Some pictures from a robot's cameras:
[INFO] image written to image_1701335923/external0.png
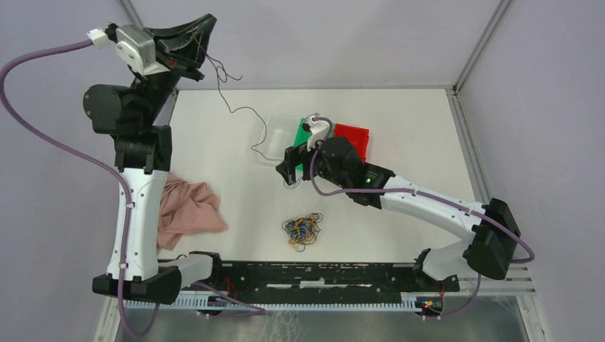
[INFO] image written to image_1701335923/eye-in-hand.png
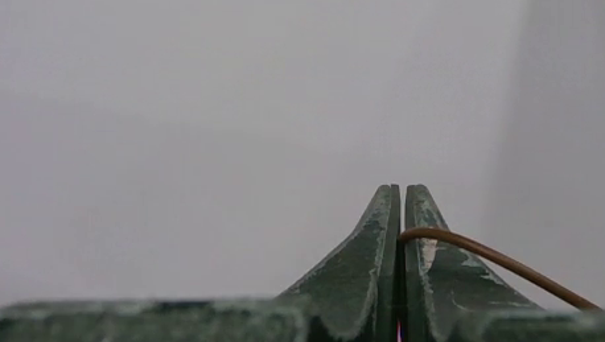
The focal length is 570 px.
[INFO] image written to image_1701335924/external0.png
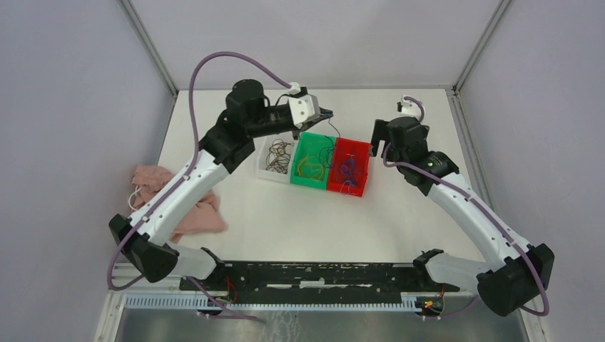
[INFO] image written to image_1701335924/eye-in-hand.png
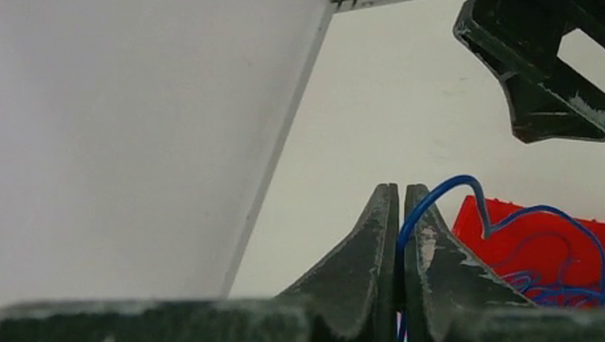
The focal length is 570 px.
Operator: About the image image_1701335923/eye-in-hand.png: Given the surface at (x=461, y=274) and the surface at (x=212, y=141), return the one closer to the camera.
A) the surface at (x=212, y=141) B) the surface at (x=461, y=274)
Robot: B
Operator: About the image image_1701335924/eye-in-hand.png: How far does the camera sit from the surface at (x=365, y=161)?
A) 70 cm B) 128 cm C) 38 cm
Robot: A
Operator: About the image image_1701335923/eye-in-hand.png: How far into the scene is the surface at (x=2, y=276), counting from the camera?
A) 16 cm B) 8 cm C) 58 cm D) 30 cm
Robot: C
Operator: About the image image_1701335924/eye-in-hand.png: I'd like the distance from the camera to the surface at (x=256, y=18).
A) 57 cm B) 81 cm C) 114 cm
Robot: B
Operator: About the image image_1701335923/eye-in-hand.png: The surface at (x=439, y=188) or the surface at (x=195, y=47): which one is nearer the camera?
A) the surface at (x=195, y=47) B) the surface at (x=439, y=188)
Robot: A
